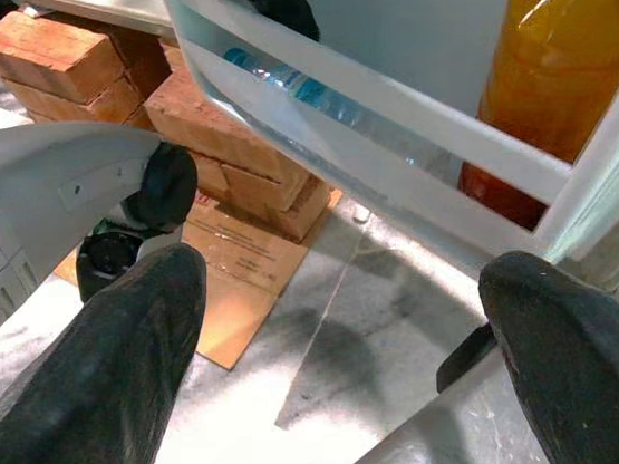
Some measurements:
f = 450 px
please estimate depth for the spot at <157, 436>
Roughly 7.7 cm.
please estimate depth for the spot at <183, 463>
Roughly 57.9 cm.
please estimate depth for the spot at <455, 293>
Roughly 66.6 cm.
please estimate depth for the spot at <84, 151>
Roughly 32.5 cm.
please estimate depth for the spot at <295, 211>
Roughly 70.8 cm.
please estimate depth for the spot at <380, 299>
Roughly 68.4 cm.
